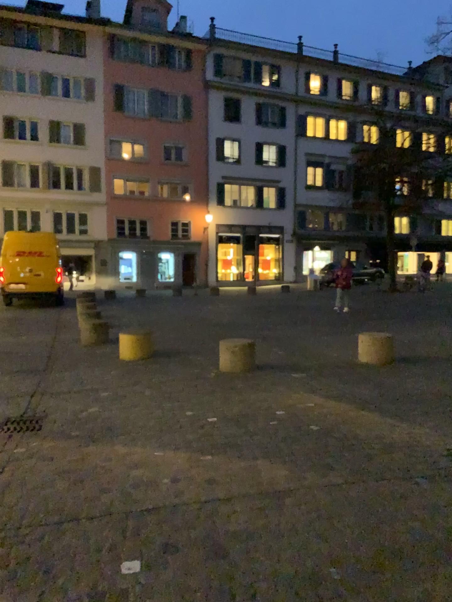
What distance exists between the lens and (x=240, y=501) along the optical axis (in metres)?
2.93

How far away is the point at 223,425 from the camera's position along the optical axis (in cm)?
433

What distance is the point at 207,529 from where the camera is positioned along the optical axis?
2.61m

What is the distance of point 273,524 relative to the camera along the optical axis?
265 centimetres

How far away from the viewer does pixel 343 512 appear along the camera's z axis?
2775 millimetres

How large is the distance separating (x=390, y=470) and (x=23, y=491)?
2396 millimetres

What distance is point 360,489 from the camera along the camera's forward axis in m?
3.08

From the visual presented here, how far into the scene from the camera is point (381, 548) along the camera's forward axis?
2.43m

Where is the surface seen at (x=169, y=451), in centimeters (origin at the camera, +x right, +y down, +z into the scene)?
(-42, 118, 376)

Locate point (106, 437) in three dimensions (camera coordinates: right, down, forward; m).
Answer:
(-0.97, 1.17, 4.11)

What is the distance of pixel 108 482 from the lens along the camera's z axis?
3238mm

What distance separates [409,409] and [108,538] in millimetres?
3357

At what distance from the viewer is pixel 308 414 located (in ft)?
15.2

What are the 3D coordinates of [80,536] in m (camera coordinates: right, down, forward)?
(-0.74, 1.24, 2.57)
